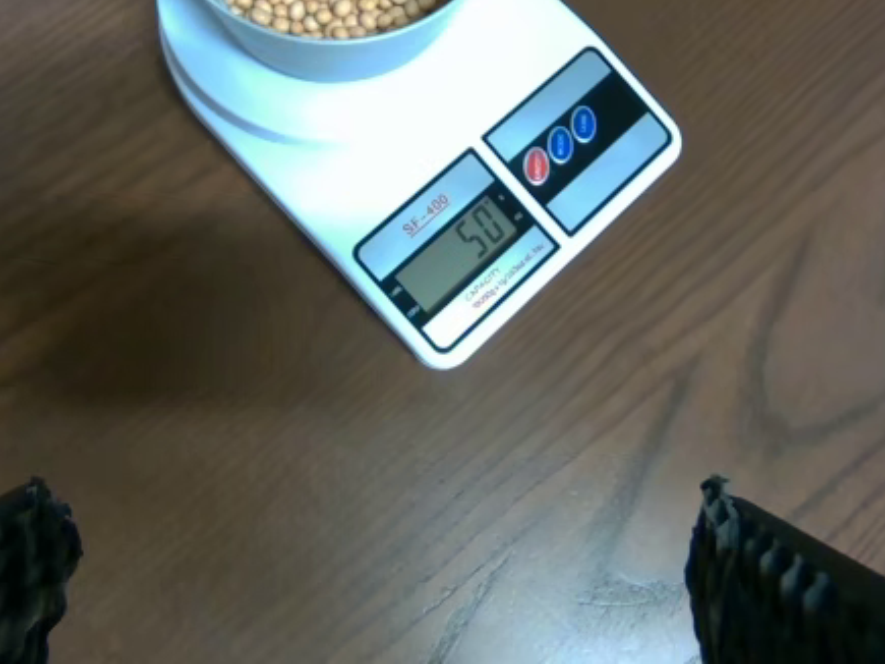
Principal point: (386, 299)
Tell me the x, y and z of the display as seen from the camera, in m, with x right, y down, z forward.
0.037, -0.025, 0.268

